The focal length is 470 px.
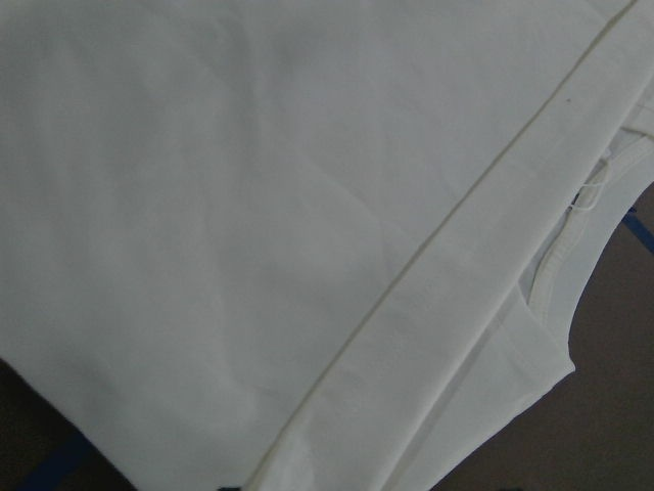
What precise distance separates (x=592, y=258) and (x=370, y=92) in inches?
5.96

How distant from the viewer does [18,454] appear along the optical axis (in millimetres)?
169

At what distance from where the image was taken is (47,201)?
0.606ft

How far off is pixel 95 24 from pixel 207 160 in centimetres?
7.6

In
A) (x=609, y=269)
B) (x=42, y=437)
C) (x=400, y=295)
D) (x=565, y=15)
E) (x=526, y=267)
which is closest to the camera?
(x=42, y=437)

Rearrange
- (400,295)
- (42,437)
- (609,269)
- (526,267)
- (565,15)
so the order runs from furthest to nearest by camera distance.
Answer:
(565,15) → (609,269) → (526,267) → (400,295) → (42,437)

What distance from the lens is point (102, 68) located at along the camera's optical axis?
201mm

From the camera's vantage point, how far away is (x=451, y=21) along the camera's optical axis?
265 mm

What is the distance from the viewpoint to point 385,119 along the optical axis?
0.787 feet

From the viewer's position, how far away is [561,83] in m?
0.283

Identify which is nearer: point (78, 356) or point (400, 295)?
point (78, 356)

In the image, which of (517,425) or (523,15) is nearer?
(517,425)

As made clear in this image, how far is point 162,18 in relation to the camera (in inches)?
8.42

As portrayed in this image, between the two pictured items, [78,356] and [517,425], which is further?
[517,425]

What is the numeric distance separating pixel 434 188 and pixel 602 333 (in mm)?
124

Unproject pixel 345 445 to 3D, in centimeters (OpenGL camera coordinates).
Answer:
(0.8, -8.6, -20.2)

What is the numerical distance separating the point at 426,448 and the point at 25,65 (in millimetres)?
236

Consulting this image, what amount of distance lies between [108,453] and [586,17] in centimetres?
35.5

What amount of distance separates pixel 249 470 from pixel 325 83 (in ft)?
0.582

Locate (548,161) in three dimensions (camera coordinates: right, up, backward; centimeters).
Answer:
(12.4, 4.7, -26.6)

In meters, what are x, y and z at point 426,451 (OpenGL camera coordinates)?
(0.044, -0.093, -0.211)

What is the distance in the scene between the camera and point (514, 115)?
0.873ft

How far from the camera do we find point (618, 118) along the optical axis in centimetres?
29.3
